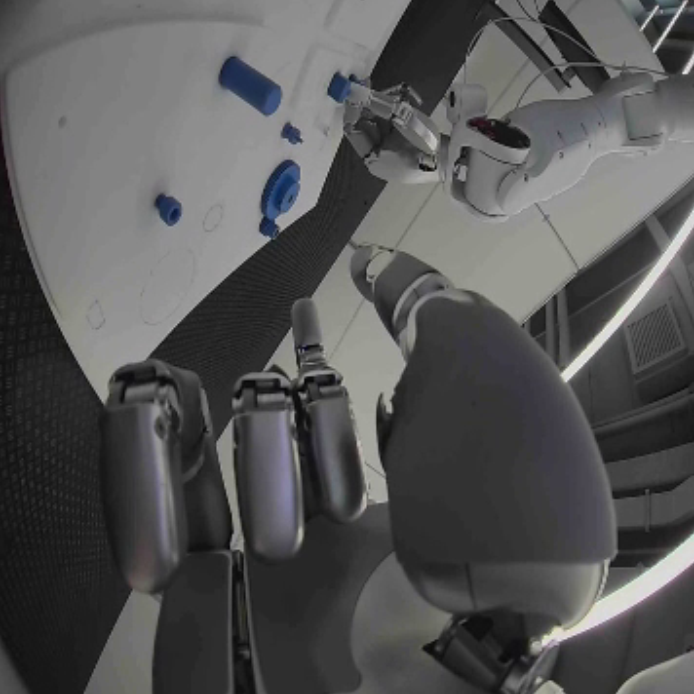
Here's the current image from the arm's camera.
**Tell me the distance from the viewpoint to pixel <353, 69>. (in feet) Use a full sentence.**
In this image, the depth of pixel <353, 69> is roughly 0.8 ft.

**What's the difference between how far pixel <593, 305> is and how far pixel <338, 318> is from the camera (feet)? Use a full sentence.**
In this image, pixel <593, 305> is behind pixel <338, 318> by roughly 1.5 ft.

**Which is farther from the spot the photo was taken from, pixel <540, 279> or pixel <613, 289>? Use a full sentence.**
Of pixel <540, 279> and pixel <613, 289>, the one farther from the camera is pixel <613, 289>.

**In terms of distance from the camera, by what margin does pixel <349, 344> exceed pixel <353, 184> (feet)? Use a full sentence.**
Along the optical axis, pixel <349, 344> is offset behind pixel <353, 184> by 3.4 ft.

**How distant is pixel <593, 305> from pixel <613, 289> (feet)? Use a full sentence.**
A string stretched from pixel <613, 289> to pixel <593, 305> would measure 1.0 ft.

